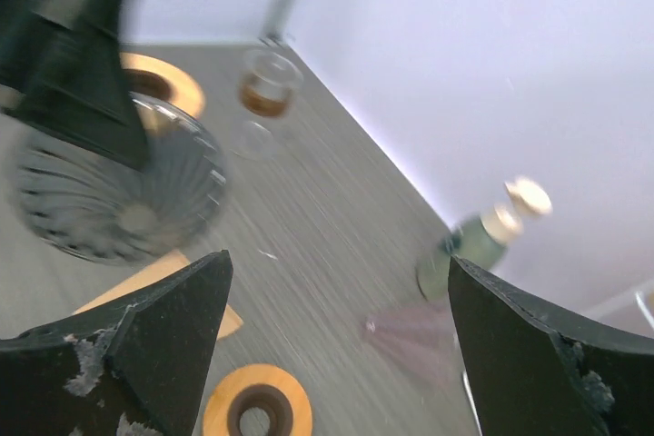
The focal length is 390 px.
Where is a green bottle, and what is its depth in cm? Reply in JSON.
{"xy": [477, 242], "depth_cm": 48.6}
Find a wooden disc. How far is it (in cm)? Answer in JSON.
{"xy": [250, 377], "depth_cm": 37.5}
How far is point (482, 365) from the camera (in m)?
0.11
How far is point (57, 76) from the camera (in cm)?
20.0
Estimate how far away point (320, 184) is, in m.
0.61
